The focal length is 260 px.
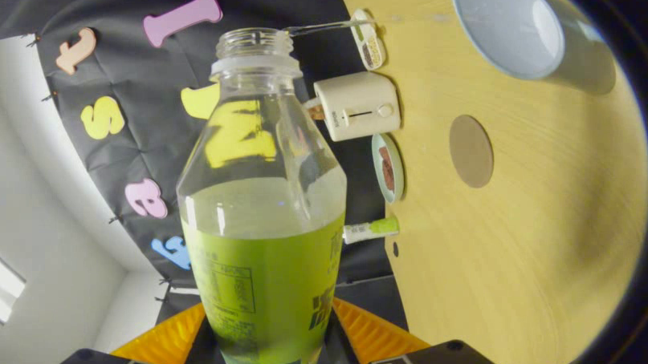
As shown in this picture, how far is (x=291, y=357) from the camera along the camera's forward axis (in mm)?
89

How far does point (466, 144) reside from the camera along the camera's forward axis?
1.152 feet

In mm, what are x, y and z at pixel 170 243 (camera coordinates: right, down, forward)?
(-787, 369, 1142)

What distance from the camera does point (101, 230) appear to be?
3.817 feet

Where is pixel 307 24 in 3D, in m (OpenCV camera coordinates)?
(-0.019, -0.536, 0.629)

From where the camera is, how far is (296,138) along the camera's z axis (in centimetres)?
7.9

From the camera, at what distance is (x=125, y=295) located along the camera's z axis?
1274 millimetres

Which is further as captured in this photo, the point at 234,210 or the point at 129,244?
the point at 129,244

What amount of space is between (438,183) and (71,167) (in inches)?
64.83

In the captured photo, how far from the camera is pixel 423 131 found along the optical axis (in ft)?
1.724

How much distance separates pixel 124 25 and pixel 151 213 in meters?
1.015

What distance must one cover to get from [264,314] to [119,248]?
6.005 ft

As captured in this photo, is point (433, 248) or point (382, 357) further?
point (433, 248)

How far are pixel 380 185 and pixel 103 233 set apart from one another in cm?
165.4

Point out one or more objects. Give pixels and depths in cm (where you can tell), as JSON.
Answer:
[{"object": "round brown coaster", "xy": [470, 151], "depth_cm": 33.9}, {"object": "light blue cup", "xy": [508, 19]}, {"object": "bottle", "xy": [263, 220], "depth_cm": 6.9}, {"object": "pale wooden tabletop", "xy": [520, 260]}, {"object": "cream toaster", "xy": [357, 105], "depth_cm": 55.9}]

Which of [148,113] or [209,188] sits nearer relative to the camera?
[209,188]

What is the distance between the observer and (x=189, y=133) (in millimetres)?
839

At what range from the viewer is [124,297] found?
1.266m
